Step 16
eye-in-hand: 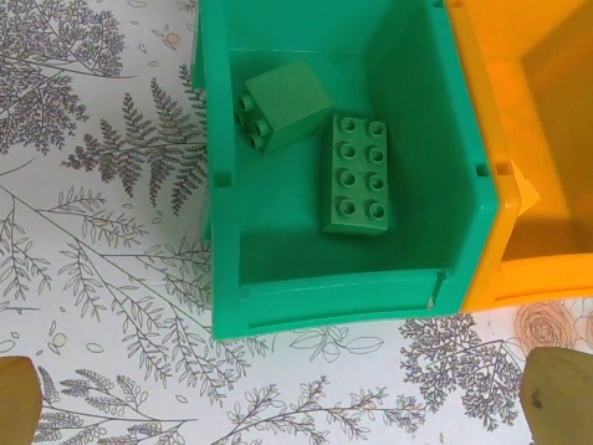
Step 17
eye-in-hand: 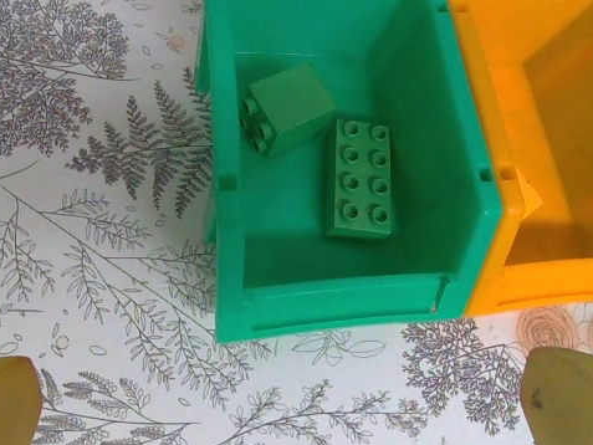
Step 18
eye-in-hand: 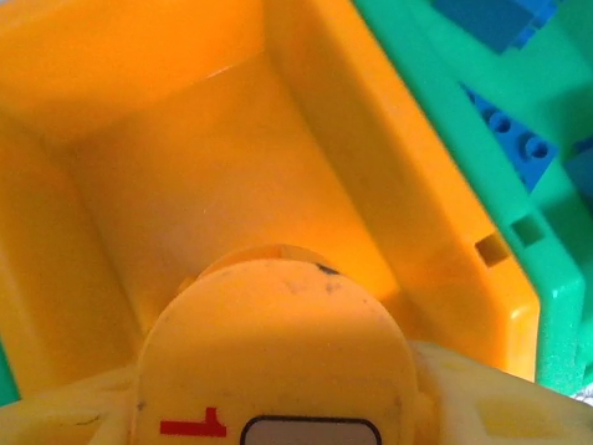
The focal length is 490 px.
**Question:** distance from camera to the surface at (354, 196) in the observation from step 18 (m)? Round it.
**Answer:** 0.19 m

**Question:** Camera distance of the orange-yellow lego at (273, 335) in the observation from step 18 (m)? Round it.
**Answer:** 0.07 m

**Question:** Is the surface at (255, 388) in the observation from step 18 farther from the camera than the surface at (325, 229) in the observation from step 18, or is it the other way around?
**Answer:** the surface at (325, 229) in the observation from step 18

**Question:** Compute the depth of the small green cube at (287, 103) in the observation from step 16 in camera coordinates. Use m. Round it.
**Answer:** 0.25 m

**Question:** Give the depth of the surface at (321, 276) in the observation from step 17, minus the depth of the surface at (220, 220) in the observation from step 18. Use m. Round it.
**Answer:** 0.07 m

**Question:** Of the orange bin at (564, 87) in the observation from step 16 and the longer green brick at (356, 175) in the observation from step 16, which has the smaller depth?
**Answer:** the longer green brick

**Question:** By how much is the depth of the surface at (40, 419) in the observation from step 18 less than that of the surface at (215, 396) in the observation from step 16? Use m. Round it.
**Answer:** 0.17 m

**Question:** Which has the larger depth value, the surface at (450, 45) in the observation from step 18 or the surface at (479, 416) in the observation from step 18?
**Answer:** the surface at (450, 45) in the observation from step 18

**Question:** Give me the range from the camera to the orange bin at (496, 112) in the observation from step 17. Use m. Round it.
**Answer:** 0.22 m

